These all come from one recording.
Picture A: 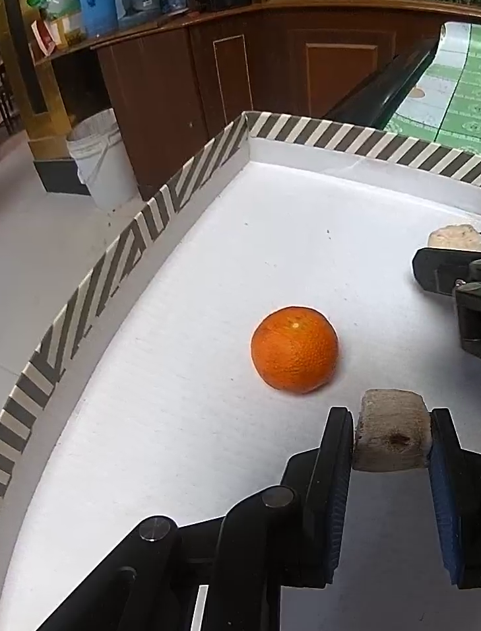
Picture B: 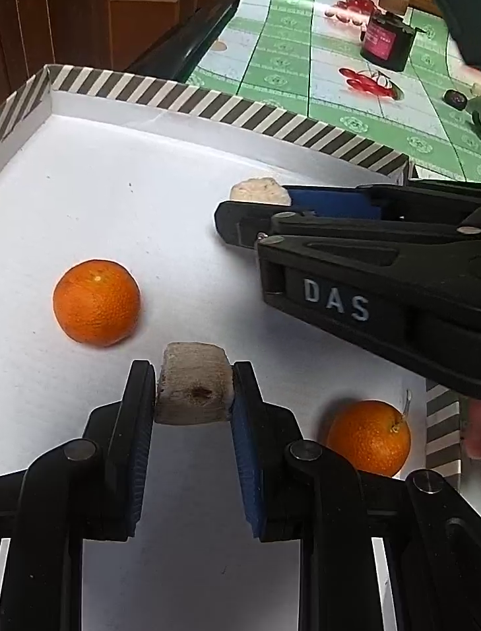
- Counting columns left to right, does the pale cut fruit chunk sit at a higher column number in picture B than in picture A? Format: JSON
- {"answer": "no"}
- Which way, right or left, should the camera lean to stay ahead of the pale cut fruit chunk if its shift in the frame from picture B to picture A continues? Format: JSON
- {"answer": "right"}
